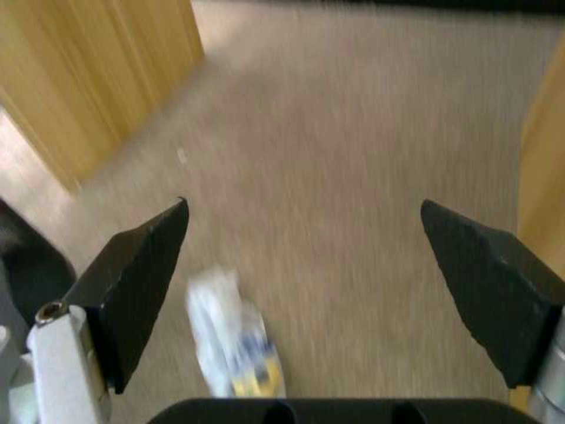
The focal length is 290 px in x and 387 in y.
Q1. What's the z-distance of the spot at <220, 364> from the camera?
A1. Close to 12.3in.

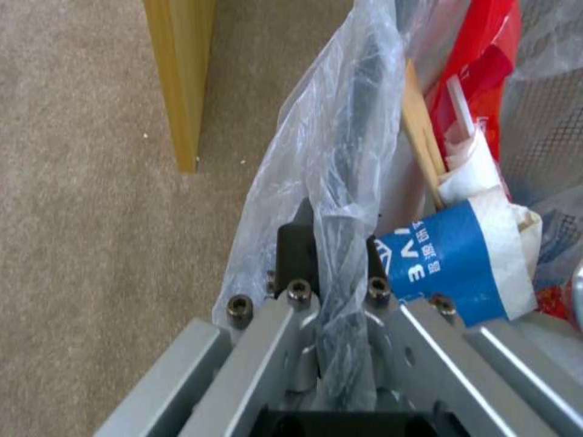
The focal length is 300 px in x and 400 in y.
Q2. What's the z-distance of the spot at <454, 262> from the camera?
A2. Close to 5.5in.

